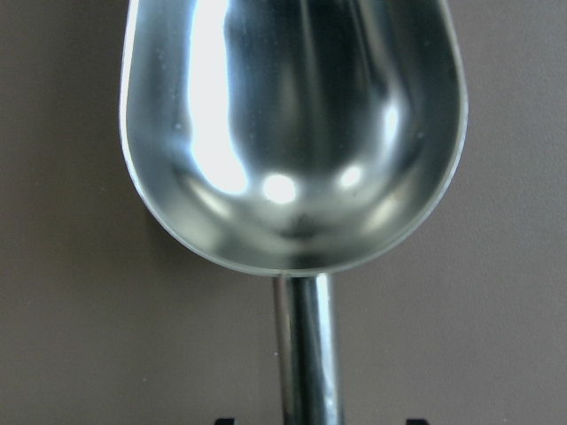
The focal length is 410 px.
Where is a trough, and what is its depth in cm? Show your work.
Pixel: (292, 134)
Endpoints: (151, 212), (430, 212)
Size in the image = 430 - 151 = 279 px
Physical size: about 8.6 cm
Distance from the camera = focal length * physical size / size in the image = 410 * 8.6 / 279 = 12.6 cm
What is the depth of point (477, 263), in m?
0.164
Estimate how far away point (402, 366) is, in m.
0.171
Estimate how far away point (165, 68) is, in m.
0.130
